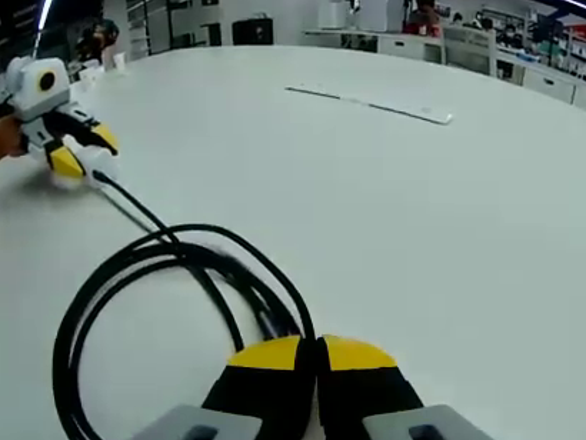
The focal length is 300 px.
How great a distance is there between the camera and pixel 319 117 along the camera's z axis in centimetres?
38.8

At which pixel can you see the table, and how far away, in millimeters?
[369,105], 431 millimeters

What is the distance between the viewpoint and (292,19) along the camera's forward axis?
8.397ft

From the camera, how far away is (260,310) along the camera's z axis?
0.155m

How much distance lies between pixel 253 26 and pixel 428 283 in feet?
10.152

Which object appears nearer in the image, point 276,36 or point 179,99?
point 179,99

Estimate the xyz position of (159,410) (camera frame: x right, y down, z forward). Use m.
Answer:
(-0.064, 0.090, 0.111)

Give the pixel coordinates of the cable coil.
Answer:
[119, 283]

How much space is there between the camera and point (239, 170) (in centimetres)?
28.0

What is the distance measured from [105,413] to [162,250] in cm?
11.4

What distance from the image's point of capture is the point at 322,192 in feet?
0.804

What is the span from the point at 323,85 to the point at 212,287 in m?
0.483

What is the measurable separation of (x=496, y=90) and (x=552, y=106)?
0.603 feet

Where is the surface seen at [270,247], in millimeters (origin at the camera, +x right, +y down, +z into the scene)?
(-14, 18, 196)

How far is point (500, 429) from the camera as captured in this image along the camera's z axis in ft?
0.288

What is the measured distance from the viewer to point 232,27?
2604 mm

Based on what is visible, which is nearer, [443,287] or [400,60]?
[443,287]

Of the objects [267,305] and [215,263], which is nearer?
[267,305]

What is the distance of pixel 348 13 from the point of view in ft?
7.512
